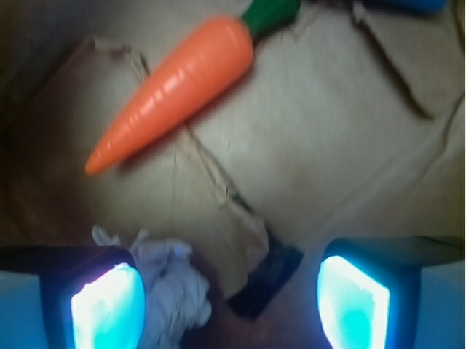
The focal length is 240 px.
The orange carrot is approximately 0.024 meters in width.
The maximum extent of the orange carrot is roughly 0.104 meters.
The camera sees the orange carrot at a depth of 0.102 meters.
